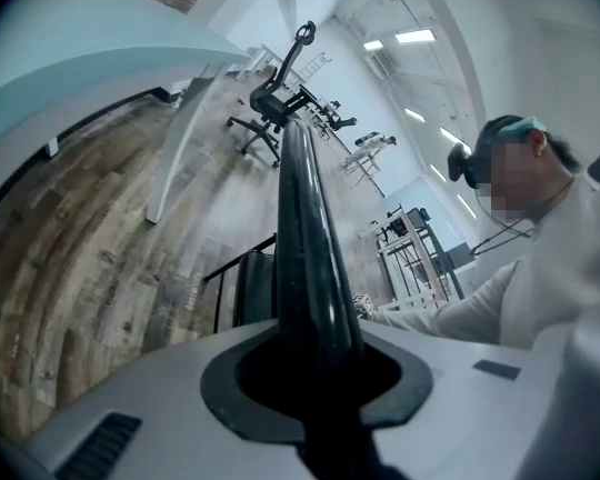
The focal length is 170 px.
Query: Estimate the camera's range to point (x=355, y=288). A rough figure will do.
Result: 5 ft
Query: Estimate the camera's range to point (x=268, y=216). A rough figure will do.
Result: 4 ft
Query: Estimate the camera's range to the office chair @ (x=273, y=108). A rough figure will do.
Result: 4 ft
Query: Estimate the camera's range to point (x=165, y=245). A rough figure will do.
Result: 2 ft
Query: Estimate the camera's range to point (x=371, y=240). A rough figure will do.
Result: 10 ft
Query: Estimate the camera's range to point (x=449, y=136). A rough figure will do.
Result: 10 ft
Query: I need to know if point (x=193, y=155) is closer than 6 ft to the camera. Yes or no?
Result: yes
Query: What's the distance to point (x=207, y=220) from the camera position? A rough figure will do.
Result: 3 ft
